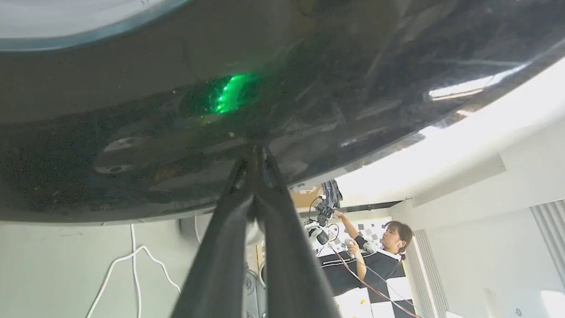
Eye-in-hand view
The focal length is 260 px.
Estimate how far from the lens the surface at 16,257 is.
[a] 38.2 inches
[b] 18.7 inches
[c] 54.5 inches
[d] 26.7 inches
[b] 18.7 inches
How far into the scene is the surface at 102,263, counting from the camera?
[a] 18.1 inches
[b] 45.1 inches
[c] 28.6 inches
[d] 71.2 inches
[c] 28.6 inches
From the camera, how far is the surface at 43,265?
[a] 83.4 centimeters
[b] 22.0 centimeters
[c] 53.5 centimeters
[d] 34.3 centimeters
[c] 53.5 centimeters
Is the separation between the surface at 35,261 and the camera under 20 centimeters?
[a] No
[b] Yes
[a] No
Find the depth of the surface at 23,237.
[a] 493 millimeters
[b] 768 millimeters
[a] 493 millimeters
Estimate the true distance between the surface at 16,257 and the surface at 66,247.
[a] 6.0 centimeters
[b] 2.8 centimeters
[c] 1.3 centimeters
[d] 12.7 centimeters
[d] 12.7 centimeters
